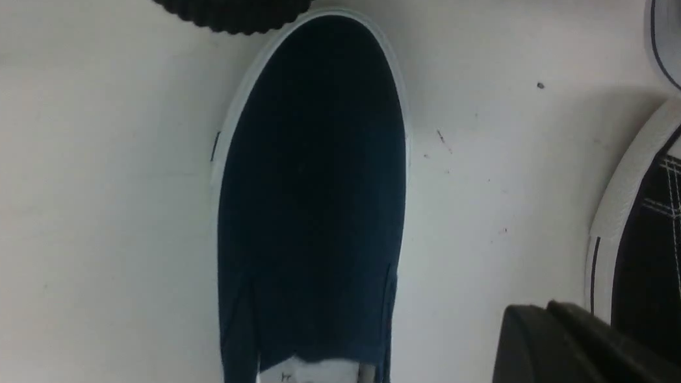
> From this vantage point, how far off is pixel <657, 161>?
298mm
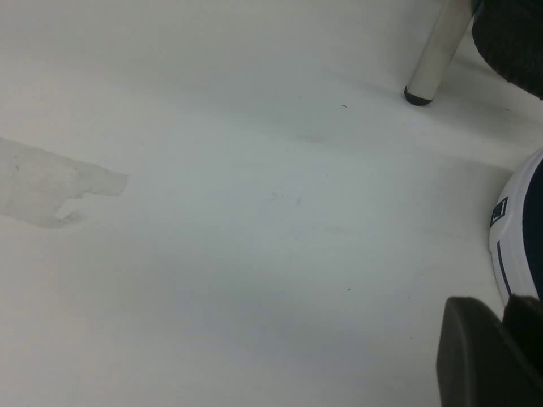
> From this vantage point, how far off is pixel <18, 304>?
219mm
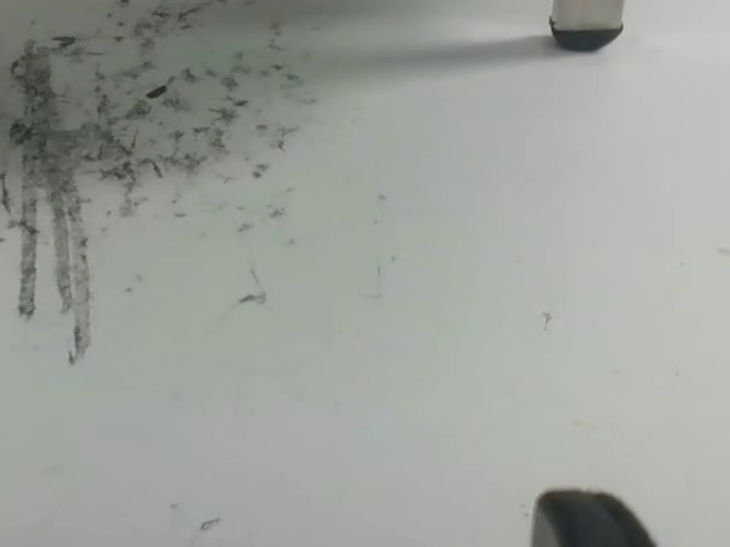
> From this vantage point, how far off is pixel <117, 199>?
385mm
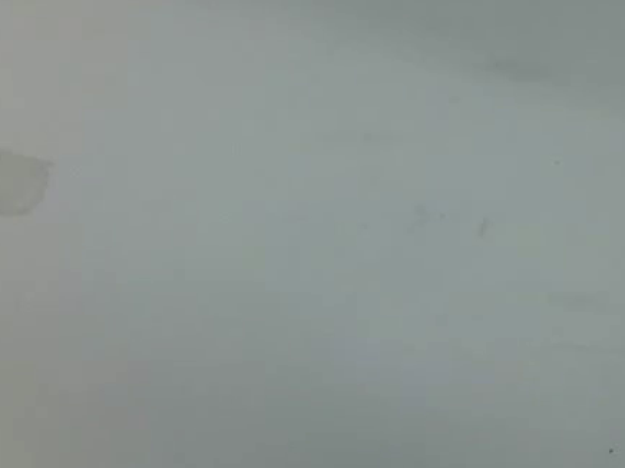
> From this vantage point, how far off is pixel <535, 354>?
266mm
